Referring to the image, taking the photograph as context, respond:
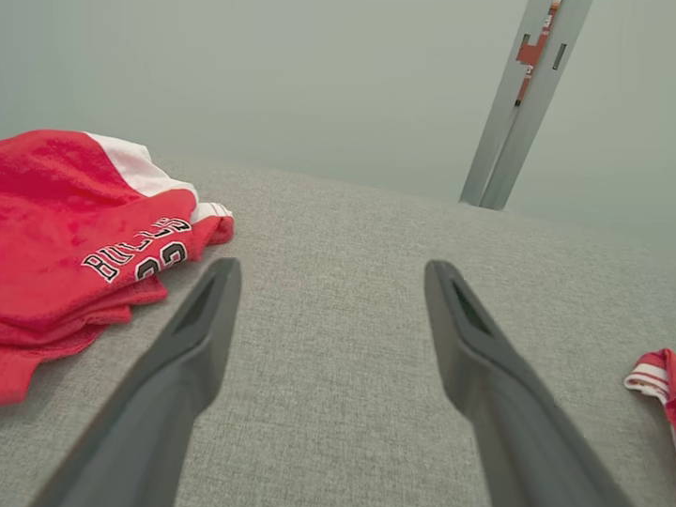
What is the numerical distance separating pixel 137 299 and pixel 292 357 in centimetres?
8.8

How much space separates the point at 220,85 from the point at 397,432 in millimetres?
625

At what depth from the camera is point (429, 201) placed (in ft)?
1.478

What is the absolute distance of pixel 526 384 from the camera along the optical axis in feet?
0.243

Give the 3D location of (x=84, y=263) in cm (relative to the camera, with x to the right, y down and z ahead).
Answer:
(-13.2, 0.5, 22.9)

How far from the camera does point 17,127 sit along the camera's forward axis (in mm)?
747

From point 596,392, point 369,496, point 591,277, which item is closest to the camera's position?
point 369,496

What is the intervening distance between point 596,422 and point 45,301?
278 millimetres

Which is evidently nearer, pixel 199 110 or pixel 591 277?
pixel 591 277

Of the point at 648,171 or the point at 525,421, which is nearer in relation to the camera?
the point at 525,421

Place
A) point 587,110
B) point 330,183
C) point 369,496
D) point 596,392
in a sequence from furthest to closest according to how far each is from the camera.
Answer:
point 587,110 → point 330,183 → point 596,392 → point 369,496

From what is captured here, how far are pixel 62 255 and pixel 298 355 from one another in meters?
0.149

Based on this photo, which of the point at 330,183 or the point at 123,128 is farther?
the point at 123,128

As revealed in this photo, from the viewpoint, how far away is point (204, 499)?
0.176m

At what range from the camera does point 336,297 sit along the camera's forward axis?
0.927 ft

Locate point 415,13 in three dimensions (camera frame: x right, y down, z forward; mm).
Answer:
(106, -328, 622)

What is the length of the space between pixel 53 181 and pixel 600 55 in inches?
26.96

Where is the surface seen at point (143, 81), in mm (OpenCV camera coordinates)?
(-306, -272, 694)

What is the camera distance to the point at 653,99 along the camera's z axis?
0.659m

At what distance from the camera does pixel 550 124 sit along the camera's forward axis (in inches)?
27.13

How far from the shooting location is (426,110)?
27.17 inches

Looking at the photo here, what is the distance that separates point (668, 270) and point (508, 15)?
40.3 centimetres

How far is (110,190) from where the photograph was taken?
1.056 feet
